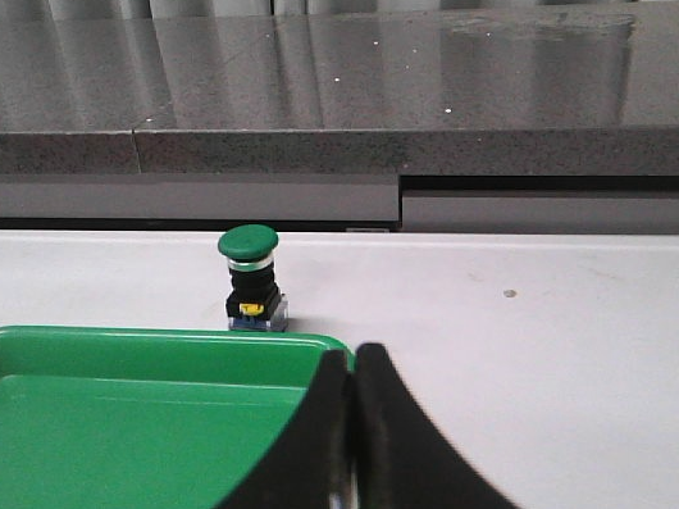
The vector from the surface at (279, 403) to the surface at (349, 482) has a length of 0.310 meters.
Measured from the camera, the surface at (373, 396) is 0.093 meters away.
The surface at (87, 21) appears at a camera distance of 1.111 meters.
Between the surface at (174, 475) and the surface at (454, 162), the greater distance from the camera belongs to the surface at (454, 162).
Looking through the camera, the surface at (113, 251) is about 0.553 meters away.
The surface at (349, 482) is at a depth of 0.077 meters.
